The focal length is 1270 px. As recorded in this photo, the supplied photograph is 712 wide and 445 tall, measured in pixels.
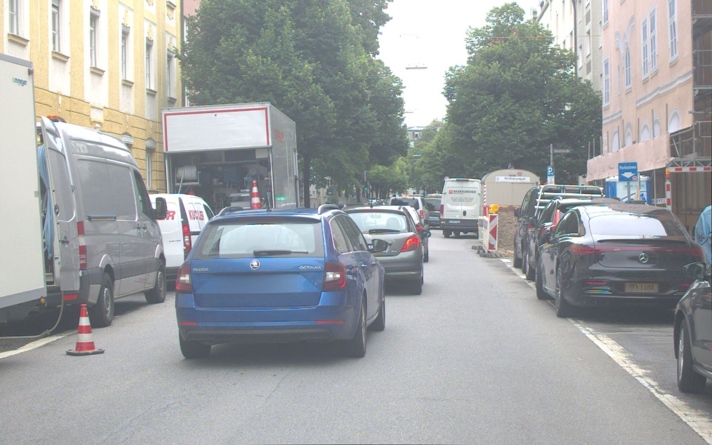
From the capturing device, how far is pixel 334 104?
46309 millimetres

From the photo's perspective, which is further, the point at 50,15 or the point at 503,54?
the point at 503,54

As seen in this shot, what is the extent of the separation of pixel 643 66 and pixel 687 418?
39574 mm

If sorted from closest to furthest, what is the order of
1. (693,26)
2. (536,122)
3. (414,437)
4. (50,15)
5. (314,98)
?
(414,437)
(50,15)
(693,26)
(314,98)
(536,122)

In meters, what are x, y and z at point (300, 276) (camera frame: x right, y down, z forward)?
(-0.46, 0.51, 11.02)

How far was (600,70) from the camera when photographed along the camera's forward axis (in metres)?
71.2

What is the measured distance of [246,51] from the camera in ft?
153

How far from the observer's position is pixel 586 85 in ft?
207

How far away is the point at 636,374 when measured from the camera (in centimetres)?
1120

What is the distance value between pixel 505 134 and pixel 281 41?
57.5 feet

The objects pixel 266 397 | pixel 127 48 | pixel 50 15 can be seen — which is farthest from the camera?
pixel 127 48

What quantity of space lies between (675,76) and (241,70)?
15858 millimetres

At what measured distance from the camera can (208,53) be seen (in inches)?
1897

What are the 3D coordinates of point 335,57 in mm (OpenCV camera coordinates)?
(-704, -6311, 50226)

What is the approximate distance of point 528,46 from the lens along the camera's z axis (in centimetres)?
6268

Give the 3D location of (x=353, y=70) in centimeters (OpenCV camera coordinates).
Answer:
(-1, -554, 4813)

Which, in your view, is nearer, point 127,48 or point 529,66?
point 127,48

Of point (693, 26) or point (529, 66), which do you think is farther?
point (529, 66)

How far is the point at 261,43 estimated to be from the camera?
47695 millimetres

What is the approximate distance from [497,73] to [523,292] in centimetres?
4131

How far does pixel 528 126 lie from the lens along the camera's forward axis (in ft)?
200

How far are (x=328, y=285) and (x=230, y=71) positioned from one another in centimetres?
3635

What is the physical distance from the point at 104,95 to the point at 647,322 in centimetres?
2664
